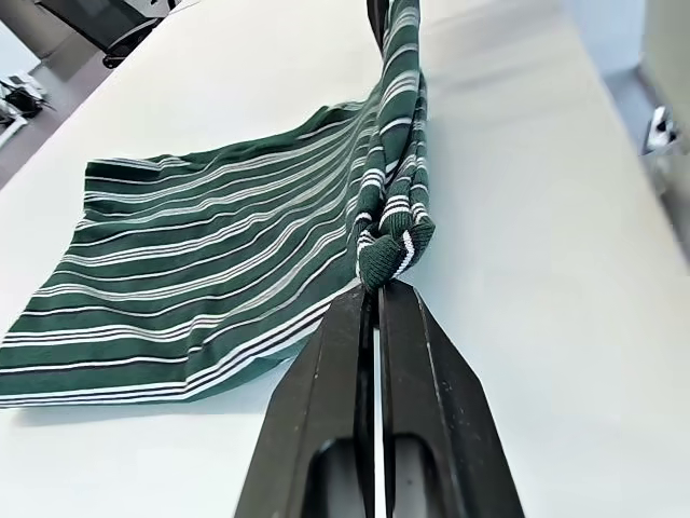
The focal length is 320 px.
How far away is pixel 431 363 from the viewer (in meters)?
0.06

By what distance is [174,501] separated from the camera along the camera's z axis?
0.500 feet

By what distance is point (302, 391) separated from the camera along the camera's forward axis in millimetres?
60

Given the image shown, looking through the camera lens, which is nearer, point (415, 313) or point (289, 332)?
point (415, 313)

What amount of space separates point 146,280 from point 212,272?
0.169 feet

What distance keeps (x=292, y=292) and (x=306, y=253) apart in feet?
0.10

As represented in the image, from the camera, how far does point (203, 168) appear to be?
30.0 centimetres

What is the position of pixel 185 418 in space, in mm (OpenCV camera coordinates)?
(-88, 72, 168)

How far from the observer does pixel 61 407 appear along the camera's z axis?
0.19 m

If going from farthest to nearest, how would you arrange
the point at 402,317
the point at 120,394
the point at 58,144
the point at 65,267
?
the point at 58,144 → the point at 65,267 → the point at 120,394 → the point at 402,317

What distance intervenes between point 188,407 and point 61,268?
0.18 metres

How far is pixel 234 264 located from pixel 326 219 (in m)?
0.07

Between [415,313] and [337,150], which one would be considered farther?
[337,150]

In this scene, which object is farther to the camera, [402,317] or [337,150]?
[337,150]

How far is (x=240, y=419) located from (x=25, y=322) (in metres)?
0.18

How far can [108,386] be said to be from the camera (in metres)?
0.18

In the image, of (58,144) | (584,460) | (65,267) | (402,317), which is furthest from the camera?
(58,144)

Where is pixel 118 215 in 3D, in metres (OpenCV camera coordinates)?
(-0.223, -0.058, 0.305)

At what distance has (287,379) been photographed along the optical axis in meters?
0.06

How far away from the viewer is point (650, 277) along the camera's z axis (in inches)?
6.17

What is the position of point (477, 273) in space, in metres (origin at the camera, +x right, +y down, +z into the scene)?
(0.067, -0.002, 0.182)

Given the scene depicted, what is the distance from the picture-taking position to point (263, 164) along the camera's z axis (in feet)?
0.91

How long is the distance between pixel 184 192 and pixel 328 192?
5.50 inches
